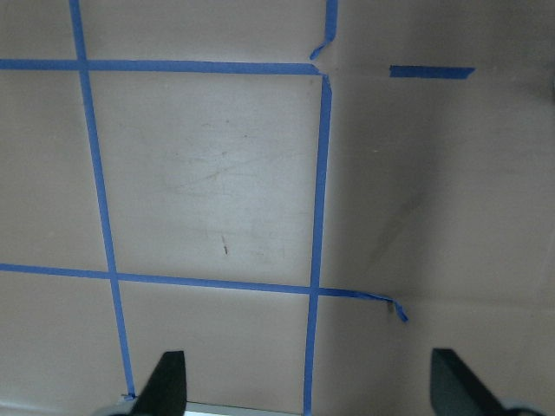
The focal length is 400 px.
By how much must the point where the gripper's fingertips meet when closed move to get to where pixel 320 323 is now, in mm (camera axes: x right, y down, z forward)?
(34, 79, 312)

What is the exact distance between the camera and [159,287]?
1.573ft

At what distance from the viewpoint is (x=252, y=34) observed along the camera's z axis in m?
0.366

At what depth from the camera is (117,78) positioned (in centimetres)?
39.4

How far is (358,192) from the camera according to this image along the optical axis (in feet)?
1.344

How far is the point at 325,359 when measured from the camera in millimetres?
491

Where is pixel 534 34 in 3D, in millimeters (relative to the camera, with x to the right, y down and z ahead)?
(217, -148, 341)

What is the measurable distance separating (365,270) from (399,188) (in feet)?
0.327

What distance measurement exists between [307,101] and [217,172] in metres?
0.118

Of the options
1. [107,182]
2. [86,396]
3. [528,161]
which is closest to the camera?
[528,161]

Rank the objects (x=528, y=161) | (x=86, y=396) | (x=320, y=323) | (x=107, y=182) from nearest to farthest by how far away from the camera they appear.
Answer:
1. (x=528, y=161)
2. (x=107, y=182)
3. (x=320, y=323)
4. (x=86, y=396)

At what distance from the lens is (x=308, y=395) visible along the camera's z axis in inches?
20.29

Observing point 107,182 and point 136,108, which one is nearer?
point 136,108

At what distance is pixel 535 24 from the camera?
33.8 centimetres

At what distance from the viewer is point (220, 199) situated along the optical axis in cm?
42.9

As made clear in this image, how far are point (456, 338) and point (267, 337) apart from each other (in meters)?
0.220

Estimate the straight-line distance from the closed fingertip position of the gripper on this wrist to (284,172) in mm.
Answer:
267

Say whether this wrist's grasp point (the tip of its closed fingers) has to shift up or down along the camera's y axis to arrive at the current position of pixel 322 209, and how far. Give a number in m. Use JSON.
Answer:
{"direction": "up", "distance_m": 0.057}

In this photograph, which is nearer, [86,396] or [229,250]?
[229,250]

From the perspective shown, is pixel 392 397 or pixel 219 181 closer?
pixel 219 181

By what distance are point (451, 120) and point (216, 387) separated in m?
0.430

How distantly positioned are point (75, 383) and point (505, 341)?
55.7 centimetres

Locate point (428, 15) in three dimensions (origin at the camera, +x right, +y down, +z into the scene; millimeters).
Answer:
(127, -166, 345)

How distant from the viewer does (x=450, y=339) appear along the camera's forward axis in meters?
0.461

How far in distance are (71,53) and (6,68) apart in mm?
74

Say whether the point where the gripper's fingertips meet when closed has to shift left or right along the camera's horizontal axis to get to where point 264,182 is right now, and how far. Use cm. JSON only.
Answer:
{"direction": "left", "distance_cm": 2.9}

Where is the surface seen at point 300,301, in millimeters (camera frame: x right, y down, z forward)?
(22, 109, 465)
